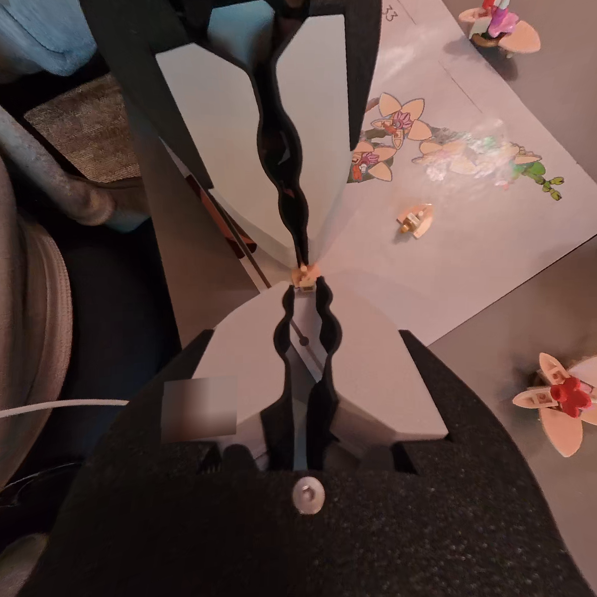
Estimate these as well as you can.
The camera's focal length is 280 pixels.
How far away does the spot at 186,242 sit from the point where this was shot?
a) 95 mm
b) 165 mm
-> b) 165 mm
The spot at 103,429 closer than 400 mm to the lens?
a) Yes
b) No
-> a) Yes
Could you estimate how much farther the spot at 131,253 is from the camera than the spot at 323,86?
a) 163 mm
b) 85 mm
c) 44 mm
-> a) 163 mm
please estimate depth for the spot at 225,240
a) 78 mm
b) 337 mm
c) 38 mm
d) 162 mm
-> d) 162 mm
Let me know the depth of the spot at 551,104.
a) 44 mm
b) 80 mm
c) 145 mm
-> c) 145 mm
